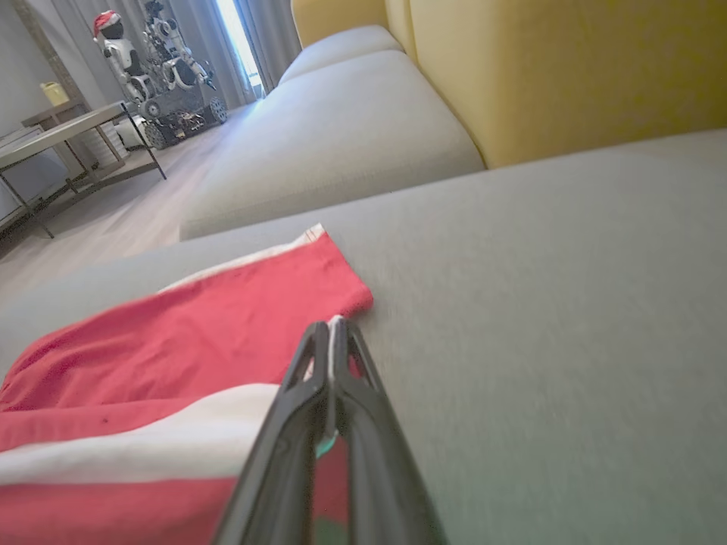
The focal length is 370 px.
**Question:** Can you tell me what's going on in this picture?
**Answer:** A gripper is closed over a piece of fabric lying on upholstered seating, with a room and some robots in the background.

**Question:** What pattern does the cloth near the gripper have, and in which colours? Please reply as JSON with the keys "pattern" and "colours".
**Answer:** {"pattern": "broad bands", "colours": ["red", "white"]}

**Question:** I'm trying to figure out if the spot at pixel <263, 264> or the yellow cushion at pixel <569, 67> is closer to the camera. Which?
**Answer:** I'd say the spot at pixel <263, 264>.

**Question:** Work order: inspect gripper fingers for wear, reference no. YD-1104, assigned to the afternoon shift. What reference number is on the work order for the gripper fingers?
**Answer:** YD-1104

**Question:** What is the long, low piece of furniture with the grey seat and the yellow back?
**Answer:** It's a sofa.

